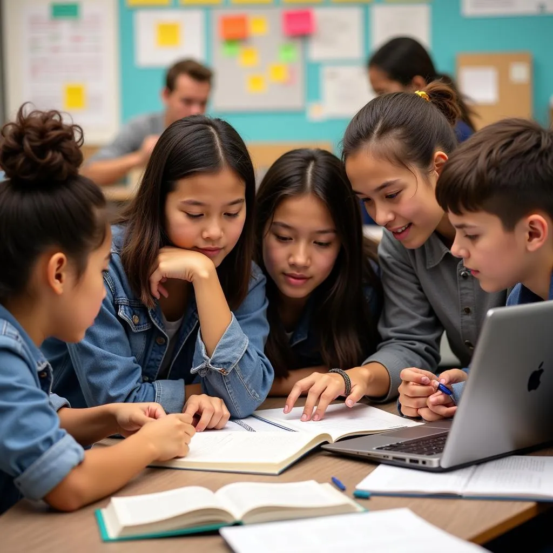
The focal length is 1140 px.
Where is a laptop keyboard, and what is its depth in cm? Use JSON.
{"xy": [418, 445], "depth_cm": 166.7}
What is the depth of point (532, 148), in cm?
174.3
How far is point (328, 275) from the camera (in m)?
2.21
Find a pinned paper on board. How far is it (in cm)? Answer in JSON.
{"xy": [168, 36], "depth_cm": 457.9}
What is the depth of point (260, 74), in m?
4.59
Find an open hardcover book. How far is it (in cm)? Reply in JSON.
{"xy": [278, 439], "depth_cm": 172.0}
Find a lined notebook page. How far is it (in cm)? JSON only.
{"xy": [338, 419], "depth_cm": 187.7}
